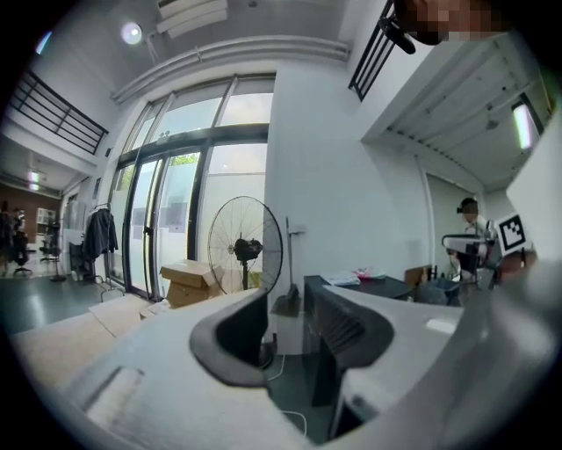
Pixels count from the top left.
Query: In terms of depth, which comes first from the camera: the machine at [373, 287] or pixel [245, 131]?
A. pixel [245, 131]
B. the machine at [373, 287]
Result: B.
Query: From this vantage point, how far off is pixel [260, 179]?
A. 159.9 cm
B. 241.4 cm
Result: A.
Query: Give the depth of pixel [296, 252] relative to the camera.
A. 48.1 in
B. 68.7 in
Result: A.
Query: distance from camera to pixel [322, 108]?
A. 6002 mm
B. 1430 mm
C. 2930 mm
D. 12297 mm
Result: B.
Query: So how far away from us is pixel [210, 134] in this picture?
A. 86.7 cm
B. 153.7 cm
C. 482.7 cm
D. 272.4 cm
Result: B.
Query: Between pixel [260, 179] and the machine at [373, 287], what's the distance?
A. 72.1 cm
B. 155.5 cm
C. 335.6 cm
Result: B.
